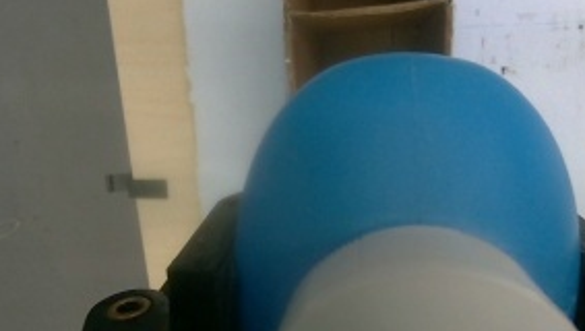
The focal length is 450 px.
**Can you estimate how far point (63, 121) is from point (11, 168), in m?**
I get 0.205 m.

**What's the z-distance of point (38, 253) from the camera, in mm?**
The camera is 1303 mm from point (38, 253).

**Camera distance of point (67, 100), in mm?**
Point (67, 100) sits about 1205 mm away.

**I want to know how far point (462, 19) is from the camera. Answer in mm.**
I'd estimate 407 mm.

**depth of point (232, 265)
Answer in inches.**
Looks like 3.2 in.

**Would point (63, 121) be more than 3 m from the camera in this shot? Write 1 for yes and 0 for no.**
0

